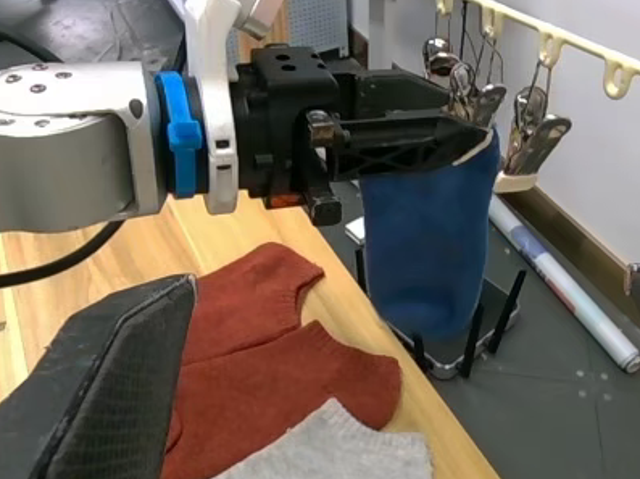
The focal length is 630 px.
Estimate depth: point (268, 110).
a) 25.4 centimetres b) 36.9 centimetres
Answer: a)
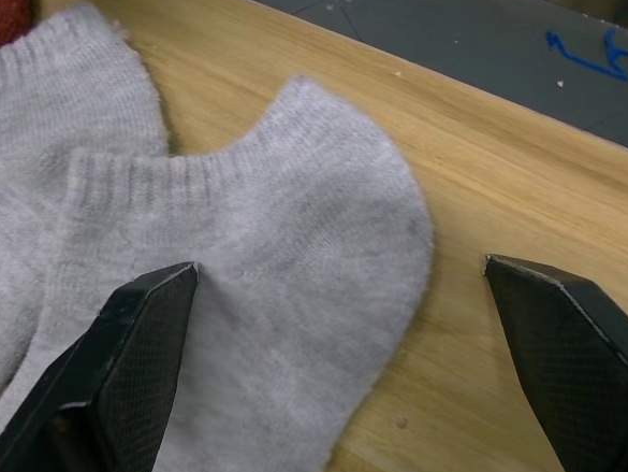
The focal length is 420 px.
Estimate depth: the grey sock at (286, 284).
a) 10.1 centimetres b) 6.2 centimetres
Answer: a)
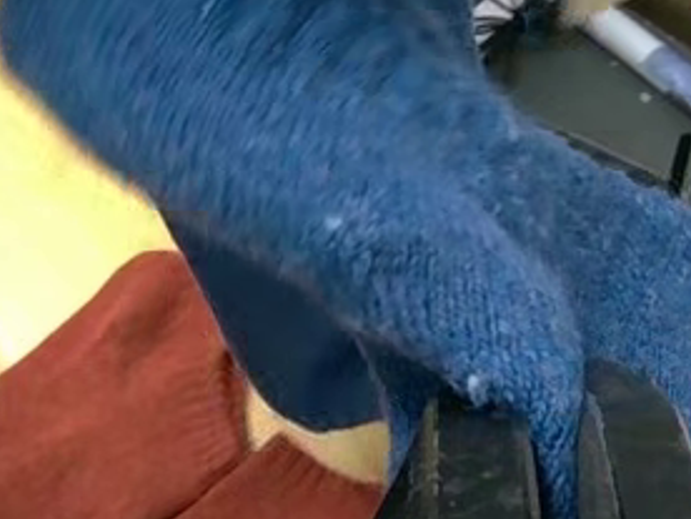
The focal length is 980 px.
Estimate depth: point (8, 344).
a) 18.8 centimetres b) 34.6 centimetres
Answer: b)
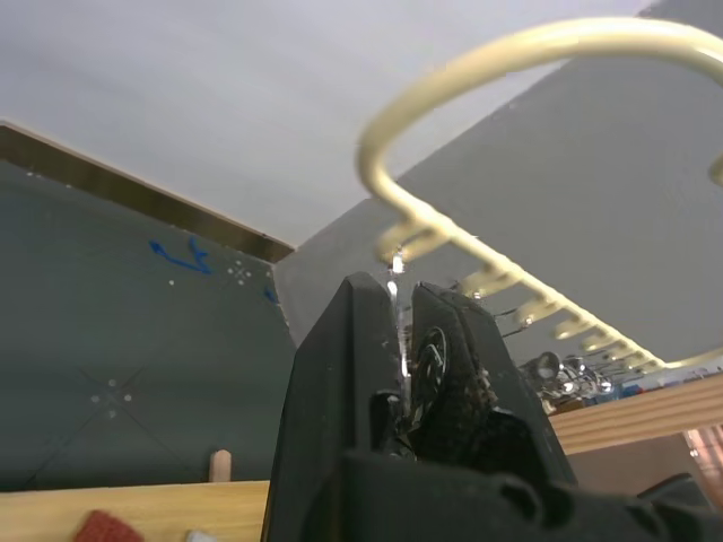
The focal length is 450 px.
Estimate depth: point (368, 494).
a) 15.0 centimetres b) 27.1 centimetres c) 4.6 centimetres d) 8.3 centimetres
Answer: c)
